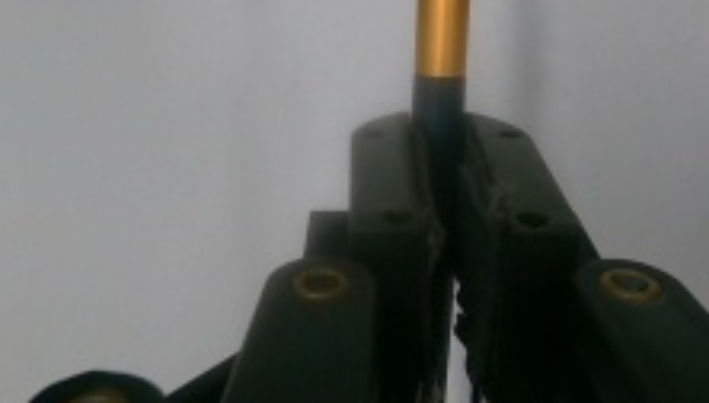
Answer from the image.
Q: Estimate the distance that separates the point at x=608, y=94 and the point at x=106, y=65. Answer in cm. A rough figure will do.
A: 14
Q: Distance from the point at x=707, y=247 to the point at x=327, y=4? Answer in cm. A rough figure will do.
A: 12
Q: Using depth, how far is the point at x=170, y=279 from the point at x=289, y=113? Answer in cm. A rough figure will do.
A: 5
